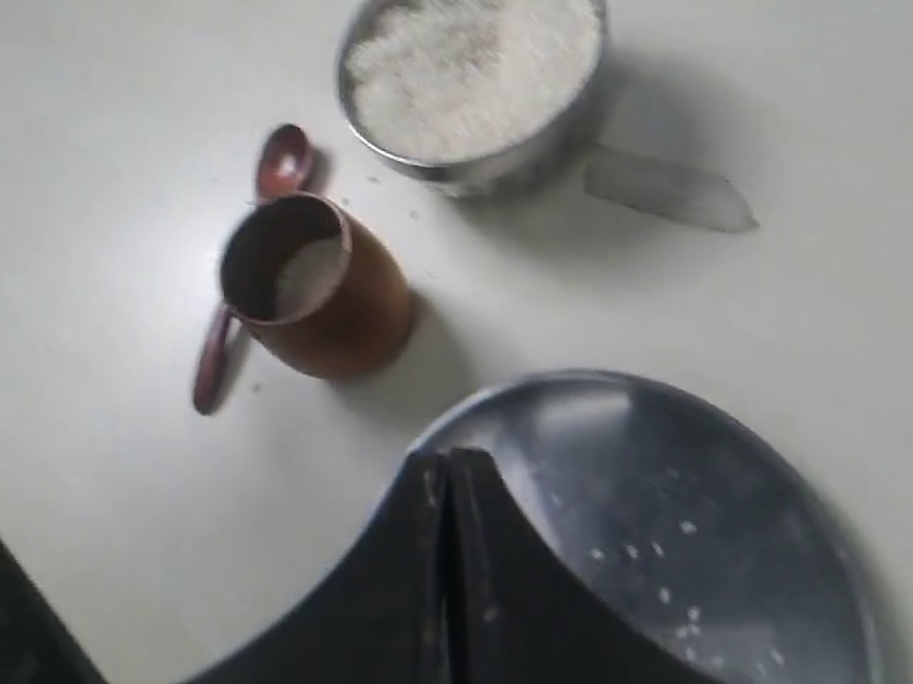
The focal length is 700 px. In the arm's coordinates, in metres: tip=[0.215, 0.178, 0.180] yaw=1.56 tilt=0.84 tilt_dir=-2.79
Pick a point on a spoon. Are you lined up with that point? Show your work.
Spoon: at (283, 174)
Going straight down, the gripper lands at: (617, 575)
Error right in the image ≈ -0.186 m
Error up in the image ≈ 0.235 m
Image right, in the arm's axes = (cos(yaw), sin(yaw)) = (cos(1.56), sin(1.56)) = (0.011, 1.000)
Image up, in the arm's axes = (-sin(yaw), cos(yaw)) = (-1.000, 0.011)
Move = error right × image right + error up × image up = -0.186 × (0.011, 1.000) + 0.235 × (-1.000, 0.011) = (-0.237, -0.183) m
New position = tip + move = (0.215, 0.178) + (-0.237, -0.183) = (-0.022, -0.005) m
Distance to move = √((-0.237)² + (-0.183)²) = 0.299 m
Lined up (within 0.02 m)? 0.299 ≥ 0.02, so no
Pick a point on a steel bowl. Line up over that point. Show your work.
Steel bowl: at (521, 163)
Going straight down, the gripper lands at: (617, 575)
Error right in the image ≈ -0.023 m
Error up in the image ≈ 0.174 m
Image right, in the arm's axes = (cos(yaw), sin(yaw)) = (cos(1.56), sin(1.56)) = (0.011, 1.000)
Image up, in the arm's axes = (-sin(yaw), cos(yaw)) = (-1.000, 0.011)
Move = error right × image right + error up × image up = -0.023 × (0.011, 1.000) + 0.174 × (-1.000, 0.011) = (-0.174, -0.021) m
New position = tip + move = (0.215, 0.178) + (-0.174, -0.021) = (0.041, 0.157) m
Distance to move = √((-0.174)² + (-0.021)²) = 0.175 m
Lined up already (within 0.02 m)? 0.175 ≥ 0.02, so no
